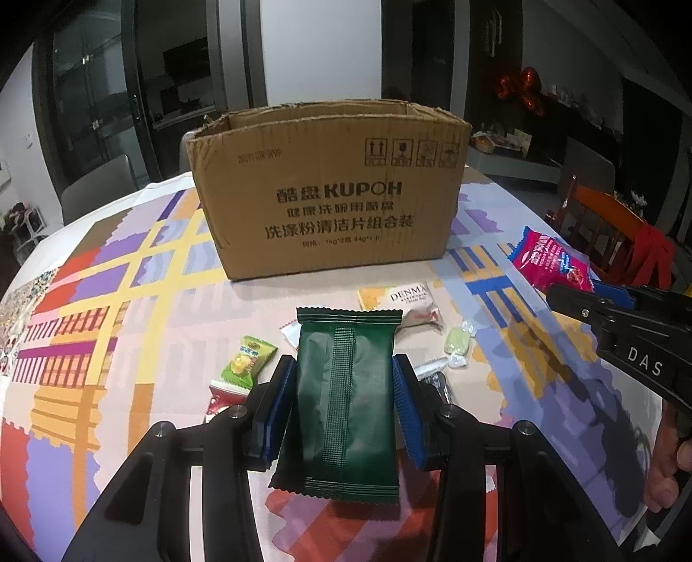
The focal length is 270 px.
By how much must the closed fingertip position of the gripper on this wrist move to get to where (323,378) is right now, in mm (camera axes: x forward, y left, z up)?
(-16, 8, -3)

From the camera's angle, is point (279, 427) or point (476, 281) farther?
point (476, 281)

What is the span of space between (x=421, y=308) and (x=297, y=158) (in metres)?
0.151

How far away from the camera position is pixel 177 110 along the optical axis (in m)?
2.402

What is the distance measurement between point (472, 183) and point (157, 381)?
575mm

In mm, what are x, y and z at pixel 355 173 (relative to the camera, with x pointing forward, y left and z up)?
(197, -10, 96)

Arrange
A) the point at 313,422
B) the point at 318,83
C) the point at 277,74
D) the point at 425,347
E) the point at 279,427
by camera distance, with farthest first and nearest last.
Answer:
1. the point at 318,83
2. the point at 277,74
3. the point at 425,347
4. the point at 313,422
5. the point at 279,427

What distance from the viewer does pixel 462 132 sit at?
0.175m

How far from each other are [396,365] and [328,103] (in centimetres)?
30.9

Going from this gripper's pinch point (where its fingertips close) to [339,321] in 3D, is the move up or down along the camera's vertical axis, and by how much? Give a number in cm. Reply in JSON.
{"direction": "up", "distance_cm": 2.1}

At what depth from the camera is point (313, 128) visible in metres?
0.165

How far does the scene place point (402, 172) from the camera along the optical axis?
201mm

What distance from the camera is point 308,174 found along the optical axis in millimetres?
192

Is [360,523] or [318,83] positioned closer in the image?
[360,523]

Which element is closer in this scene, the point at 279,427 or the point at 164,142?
the point at 279,427

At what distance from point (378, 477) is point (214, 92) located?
5.915 feet

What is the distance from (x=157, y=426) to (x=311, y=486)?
0.061 metres

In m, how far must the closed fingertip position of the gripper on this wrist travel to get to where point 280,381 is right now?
0.043

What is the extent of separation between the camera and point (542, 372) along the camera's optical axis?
18.1 centimetres

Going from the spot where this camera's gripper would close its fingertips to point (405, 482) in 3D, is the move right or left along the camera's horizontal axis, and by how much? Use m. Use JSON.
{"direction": "right", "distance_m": 0.041}

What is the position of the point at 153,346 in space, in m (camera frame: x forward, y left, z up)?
(0.210, 0.185, -0.051)

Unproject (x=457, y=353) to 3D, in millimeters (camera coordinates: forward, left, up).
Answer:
(195, -92, -47)

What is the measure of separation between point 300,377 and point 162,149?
380.7 centimetres

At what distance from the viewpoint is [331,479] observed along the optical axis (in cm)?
8.6

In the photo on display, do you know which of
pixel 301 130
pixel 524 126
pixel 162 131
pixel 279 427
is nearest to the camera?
pixel 279 427

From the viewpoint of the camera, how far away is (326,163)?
0.614ft

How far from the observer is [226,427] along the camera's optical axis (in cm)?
6.5
